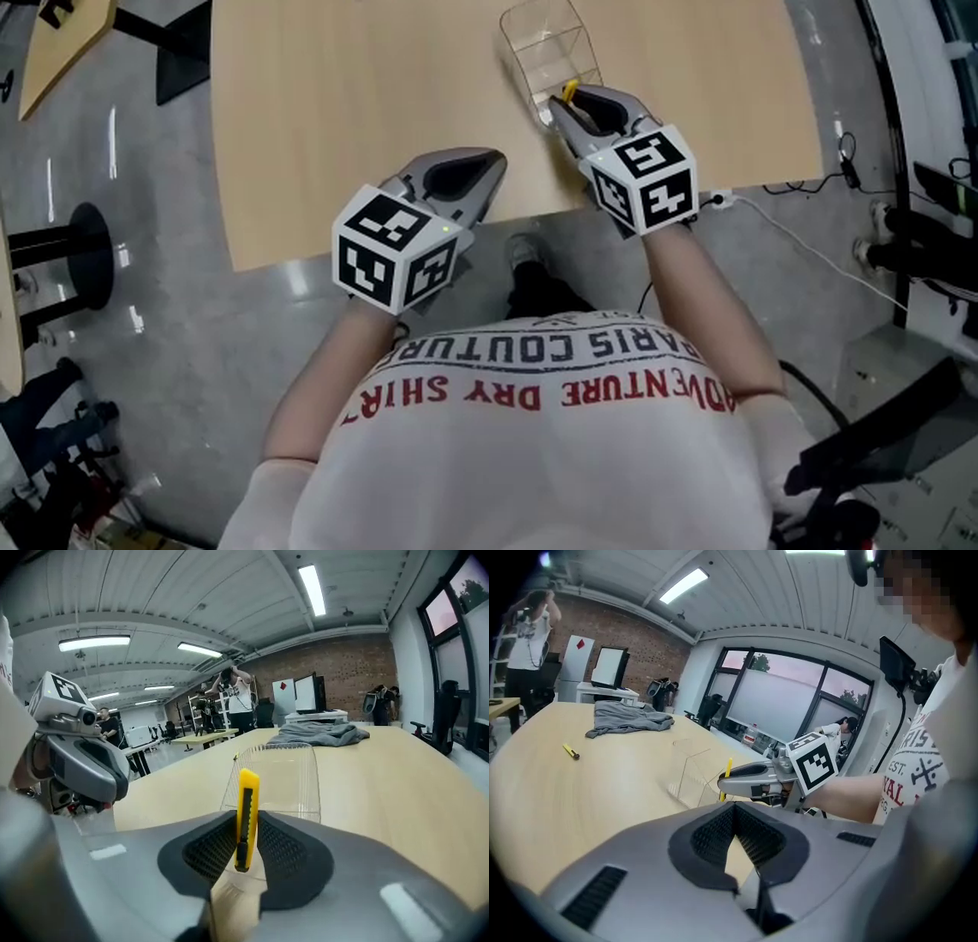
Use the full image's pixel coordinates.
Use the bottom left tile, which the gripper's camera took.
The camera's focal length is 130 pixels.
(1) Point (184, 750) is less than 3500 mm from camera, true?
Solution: no
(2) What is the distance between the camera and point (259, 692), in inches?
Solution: 164.2
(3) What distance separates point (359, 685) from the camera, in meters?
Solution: 2.354
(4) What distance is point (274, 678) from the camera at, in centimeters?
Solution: 369.3
